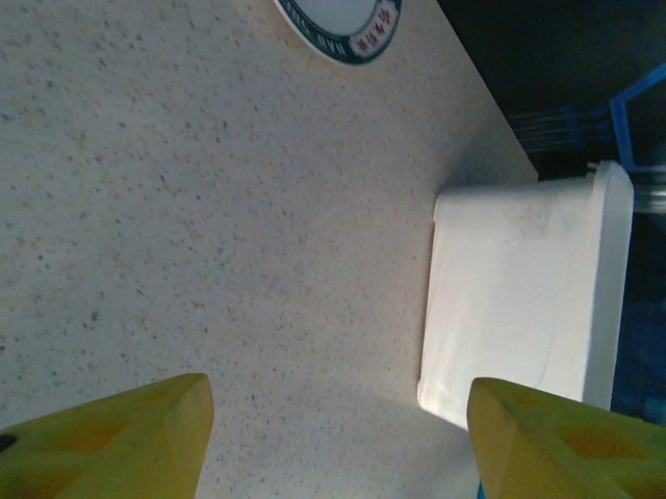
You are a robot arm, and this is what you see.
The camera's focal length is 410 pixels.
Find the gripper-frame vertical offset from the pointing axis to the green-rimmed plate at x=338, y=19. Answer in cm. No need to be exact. Up: 9 cm.
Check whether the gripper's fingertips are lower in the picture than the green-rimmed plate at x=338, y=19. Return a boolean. True.
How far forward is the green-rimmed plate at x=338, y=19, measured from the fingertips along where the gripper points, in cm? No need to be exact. 31 cm.
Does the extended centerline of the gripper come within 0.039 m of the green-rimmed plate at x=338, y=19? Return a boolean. False
